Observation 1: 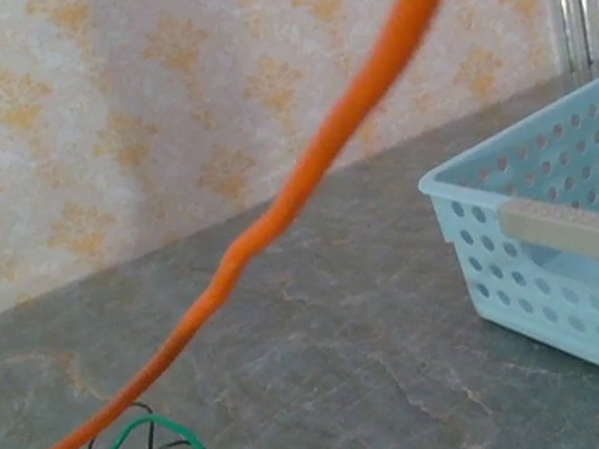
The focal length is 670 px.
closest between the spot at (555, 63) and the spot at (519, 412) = spot at (519, 412)
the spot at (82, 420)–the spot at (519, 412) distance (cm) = 24.9
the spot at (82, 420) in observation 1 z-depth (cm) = 38.9
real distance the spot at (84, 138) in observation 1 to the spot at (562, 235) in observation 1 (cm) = 46.9
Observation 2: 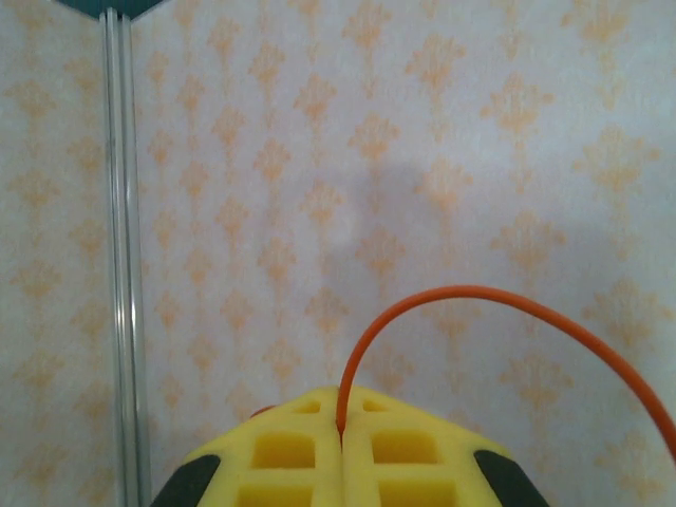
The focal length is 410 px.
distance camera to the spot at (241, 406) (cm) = 54.0
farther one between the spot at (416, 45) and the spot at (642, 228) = spot at (416, 45)
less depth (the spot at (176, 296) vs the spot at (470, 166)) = spot at (470, 166)
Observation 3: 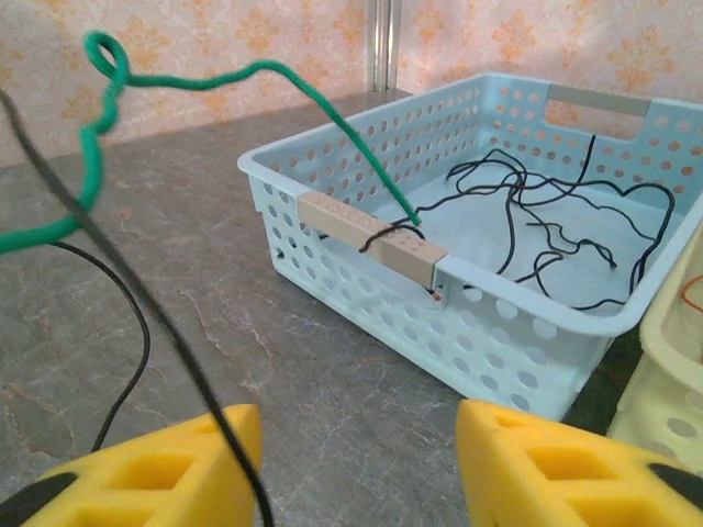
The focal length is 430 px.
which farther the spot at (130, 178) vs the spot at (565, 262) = spot at (130, 178)
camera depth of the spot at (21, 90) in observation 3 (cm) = 44.0
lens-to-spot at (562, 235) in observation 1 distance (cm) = 23.4
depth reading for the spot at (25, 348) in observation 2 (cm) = 53.3
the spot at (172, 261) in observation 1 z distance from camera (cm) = 57.2
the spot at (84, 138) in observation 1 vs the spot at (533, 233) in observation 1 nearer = spot at (533, 233) in observation 1
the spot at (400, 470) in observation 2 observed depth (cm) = 6.0
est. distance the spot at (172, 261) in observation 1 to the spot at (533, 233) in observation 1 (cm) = 38.0
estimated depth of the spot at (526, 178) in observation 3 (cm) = 39.7
